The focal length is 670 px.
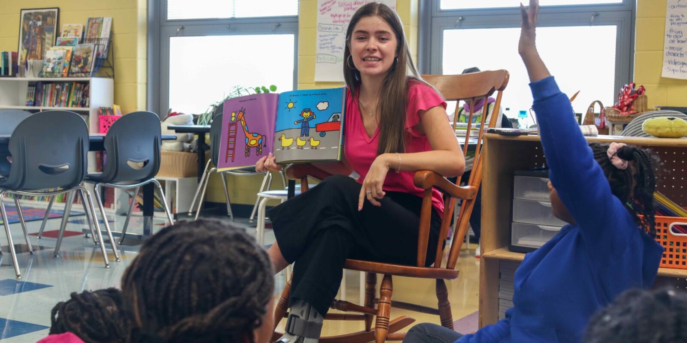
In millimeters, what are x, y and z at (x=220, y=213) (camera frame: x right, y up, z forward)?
(-1023, -348, 5609)

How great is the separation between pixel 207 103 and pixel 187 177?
2.68ft

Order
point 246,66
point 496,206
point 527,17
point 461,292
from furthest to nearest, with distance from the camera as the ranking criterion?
point 246,66 > point 461,292 > point 496,206 > point 527,17

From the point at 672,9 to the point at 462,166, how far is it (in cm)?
313

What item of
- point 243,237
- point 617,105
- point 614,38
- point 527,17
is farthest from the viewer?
point 614,38

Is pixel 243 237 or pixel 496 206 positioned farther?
pixel 496 206

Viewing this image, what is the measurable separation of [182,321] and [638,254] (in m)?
0.70

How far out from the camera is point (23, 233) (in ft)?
12.7

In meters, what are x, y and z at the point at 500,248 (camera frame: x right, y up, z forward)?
(0.44, -0.22, 1.89)

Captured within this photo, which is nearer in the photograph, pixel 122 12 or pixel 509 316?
pixel 509 316

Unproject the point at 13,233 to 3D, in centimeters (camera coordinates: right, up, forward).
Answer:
(-211, -40, 433)

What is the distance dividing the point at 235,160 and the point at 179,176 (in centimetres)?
356

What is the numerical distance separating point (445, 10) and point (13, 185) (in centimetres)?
321

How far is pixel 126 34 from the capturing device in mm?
5875

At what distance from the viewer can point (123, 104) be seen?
19.5ft

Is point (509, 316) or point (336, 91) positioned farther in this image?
point (336, 91)

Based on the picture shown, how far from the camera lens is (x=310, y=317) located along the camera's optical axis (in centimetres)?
153

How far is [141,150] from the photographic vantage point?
3.83m

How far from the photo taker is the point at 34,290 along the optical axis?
111 inches

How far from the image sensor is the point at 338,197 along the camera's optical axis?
1.64 m

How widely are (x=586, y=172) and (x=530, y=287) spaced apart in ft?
0.74

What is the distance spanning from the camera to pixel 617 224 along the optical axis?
972 mm

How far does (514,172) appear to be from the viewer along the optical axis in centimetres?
189
